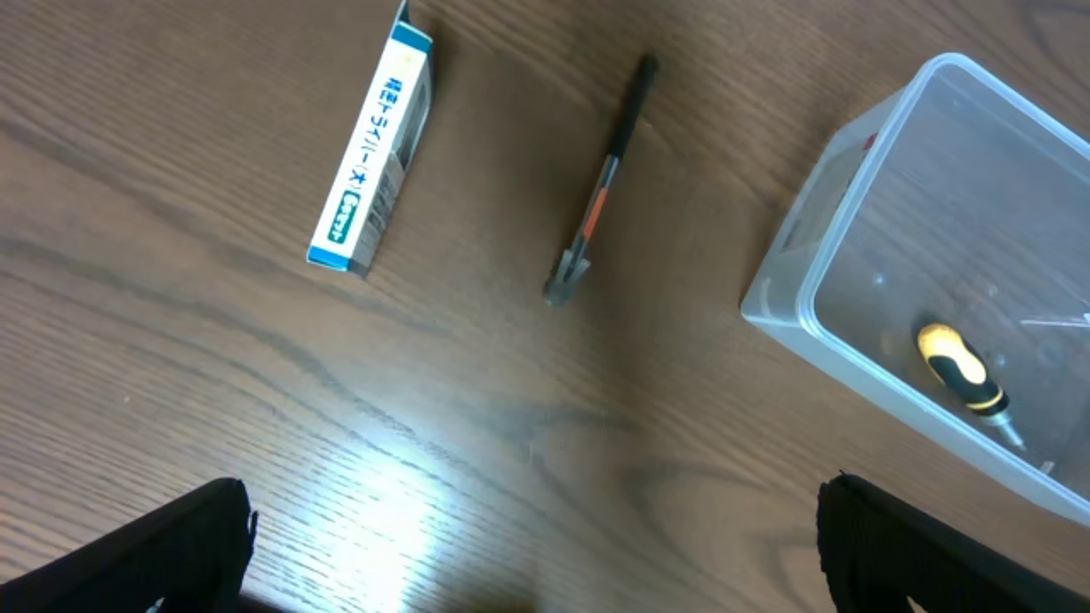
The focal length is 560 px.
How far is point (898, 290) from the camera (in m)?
0.41
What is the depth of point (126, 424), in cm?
33.4
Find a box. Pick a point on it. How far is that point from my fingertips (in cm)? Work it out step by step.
Where the fingertips would meet: pixel (543, 503), depth ≈ 9.5 cm
Box: pixel (361, 198), depth ≈ 28.4 cm
Ahead = object depth - fingertip depth = 28.4 - 9.5 = 18.9 cm
Right of the fingertips ≈ -9.5 cm
Down from the fingertips ≈ -9.0 cm
Straight-line distance = √(ahead² + right² + down²) = √(18.9² + (-9.5)² + (-9.0)²) = 23.0 cm
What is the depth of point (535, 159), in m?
0.37
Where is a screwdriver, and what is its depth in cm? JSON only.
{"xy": [956, 363], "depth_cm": 38.7}
